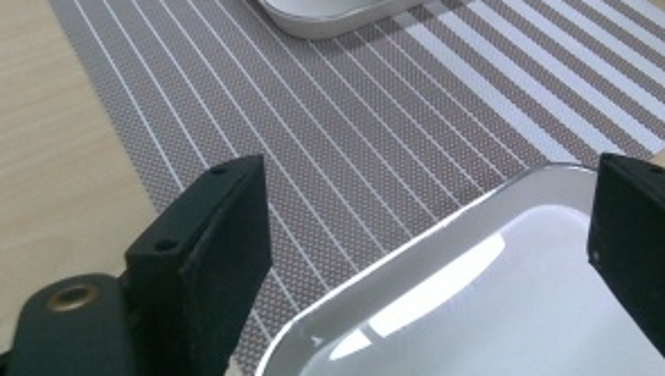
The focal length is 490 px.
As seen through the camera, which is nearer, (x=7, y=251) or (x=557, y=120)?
(x=7, y=251)

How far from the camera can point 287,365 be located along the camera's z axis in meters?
0.153

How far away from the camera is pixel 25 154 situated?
0.219m

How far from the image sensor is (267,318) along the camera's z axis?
17.8 cm

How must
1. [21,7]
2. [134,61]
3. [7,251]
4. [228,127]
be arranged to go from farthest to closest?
[21,7]
[134,61]
[228,127]
[7,251]

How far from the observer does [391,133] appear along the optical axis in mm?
223

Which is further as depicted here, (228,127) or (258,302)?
(228,127)

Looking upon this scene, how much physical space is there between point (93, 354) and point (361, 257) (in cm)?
13.7

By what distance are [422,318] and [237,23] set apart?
0.604ft

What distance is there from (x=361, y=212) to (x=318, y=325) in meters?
0.056

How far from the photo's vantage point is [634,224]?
8.3cm

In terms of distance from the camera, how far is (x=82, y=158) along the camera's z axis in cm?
21.7

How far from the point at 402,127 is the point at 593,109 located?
99 millimetres

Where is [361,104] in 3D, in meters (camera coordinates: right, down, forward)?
(0.014, -0.040, 0.233)

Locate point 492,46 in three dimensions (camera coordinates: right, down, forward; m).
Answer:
(0.088, -0.078, 0.256)

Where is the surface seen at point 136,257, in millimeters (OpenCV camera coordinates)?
(-26, 9, 69)

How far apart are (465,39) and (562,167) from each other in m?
0.107

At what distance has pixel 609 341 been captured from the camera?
0.166 m

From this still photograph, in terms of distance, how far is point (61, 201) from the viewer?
0.206 metres

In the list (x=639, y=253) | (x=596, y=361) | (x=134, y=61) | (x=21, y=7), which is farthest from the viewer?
(x=21, y=7)

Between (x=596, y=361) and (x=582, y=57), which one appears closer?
(x=596, y=361)

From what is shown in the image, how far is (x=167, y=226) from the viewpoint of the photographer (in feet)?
0.248

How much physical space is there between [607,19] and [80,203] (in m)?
0.291
